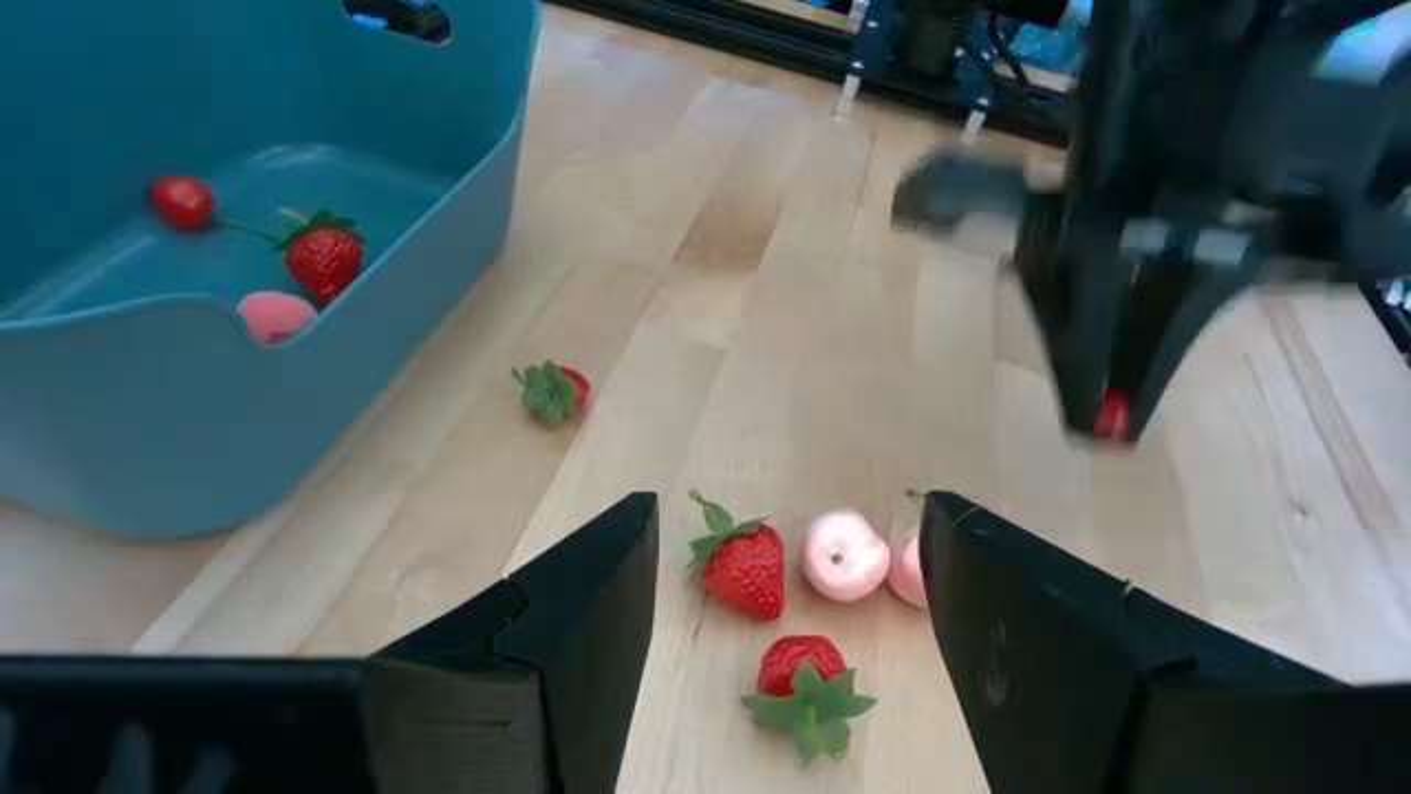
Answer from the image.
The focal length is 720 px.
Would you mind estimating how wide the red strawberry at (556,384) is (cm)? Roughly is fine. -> 3 cm
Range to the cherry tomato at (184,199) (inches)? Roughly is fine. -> 13 in
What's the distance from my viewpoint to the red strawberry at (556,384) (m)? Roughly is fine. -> 0.31 m
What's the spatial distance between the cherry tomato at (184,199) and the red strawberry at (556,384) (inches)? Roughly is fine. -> 8 in
